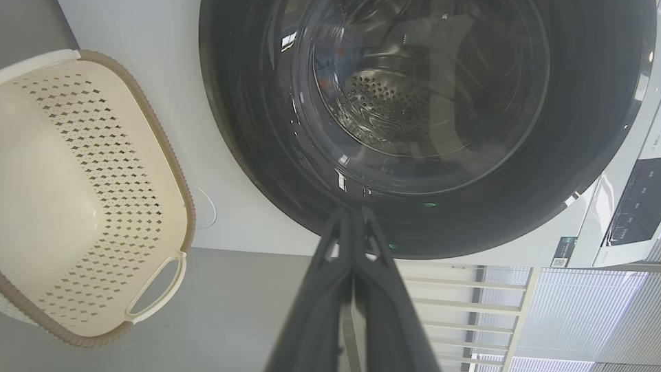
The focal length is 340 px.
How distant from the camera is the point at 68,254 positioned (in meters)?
0.46

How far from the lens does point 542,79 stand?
1.096 feet

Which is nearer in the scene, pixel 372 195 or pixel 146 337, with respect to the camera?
pixel 372 195

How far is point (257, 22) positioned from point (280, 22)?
2.6 centimetres

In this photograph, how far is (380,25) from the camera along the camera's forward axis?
35.9 centimetres

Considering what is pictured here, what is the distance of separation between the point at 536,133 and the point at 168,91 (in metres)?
0.45

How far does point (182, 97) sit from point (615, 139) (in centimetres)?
50.0

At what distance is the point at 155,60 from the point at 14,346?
1.192ft

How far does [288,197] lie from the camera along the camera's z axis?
44.4cm

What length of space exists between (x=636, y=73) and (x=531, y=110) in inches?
4.03

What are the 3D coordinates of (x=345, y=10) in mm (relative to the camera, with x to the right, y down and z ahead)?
(16, -193, 356)

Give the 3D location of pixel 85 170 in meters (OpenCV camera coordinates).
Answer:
(-0.325, -0.022, 0.471)

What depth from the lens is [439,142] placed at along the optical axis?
1.352 feet

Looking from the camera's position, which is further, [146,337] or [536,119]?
[146,337]

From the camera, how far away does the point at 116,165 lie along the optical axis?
0.47 meters

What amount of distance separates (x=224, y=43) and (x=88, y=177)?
28.4cm

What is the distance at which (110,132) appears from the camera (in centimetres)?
43.3

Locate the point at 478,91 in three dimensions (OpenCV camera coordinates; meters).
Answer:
(0.171, -0.109, 0.372)

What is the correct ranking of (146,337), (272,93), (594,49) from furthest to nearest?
(146,337) → (272,93) → (594,49)

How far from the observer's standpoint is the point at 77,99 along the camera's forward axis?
0.40 m

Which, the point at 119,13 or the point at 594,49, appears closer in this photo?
the point at 594,49

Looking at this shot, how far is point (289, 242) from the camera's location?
1.858 feet

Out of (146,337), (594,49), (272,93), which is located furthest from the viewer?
(146,337)
